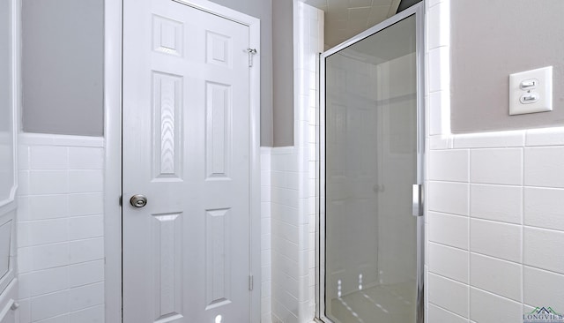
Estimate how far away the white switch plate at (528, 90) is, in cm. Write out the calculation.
Opposite edges: (531, 69), (530, 113)
True span ~ 11.1 cm
Span in pixels = sqrt((531 - 530)**2 + (113 - 69)**2) = 44 px
Focal length ~ 260 px
Distance from the camera = focal length * true span / span in pixels = 260 * 11.1 / 44 = 65.6 cm
